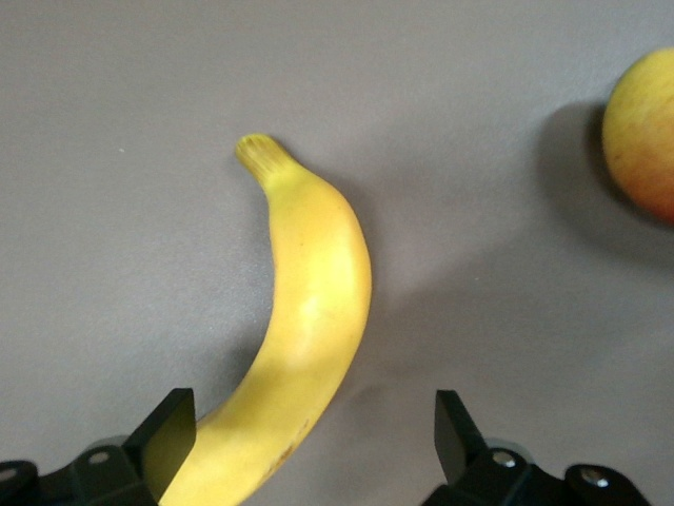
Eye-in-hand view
Depth check: is the point at (302, 229) in front of the point at (377, 337) from the camera's point of view? Return a boolean. Answer: true
Give me the depth of the point at (626, 50). Tell me briefly. Answer: About 6.7 in from the camera.
How far would I have to move to get from the banana near (305, 316) to the point at (377, 337) in a straight line? Tell me briefly. Answer: That's roughly 1.9 in.
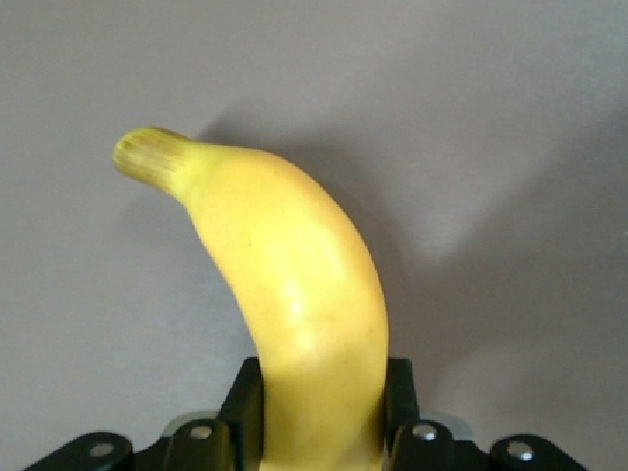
Depth check: is the point at (380, 355) in front of the point at (486, 13) from the camera's point of view? Return a boolean. Answer: true
Give me the depth of the point at (478, 454). Tell me briefly. Answer: About 4.7 in from the camera.
How far would I have to move to get from the point at (486, 13) to the banana near (306, 307) in a straight line? Tell me briefly. Answer: That's roughly 4.7 in.
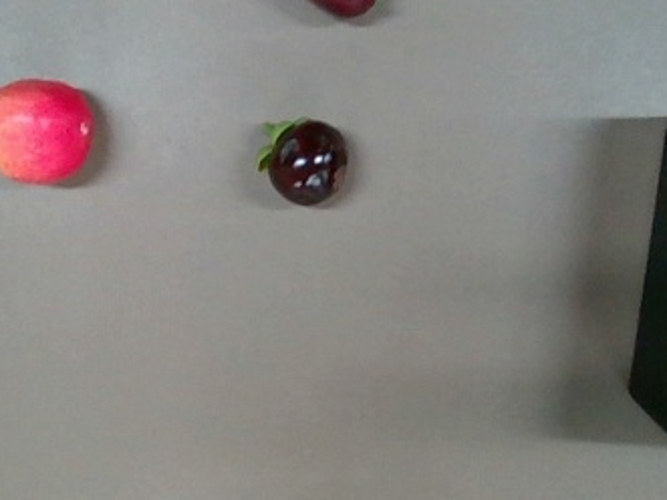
Give me the depth of the point at (643, 176). Tell me briefly. Answer: About 24.3 in from the camera.
How far would I have to move to get from the point at (432, 498) to the point at (410, 198) in a straight line? Tell me briefly. Answer: That's roughly 9.6 in.
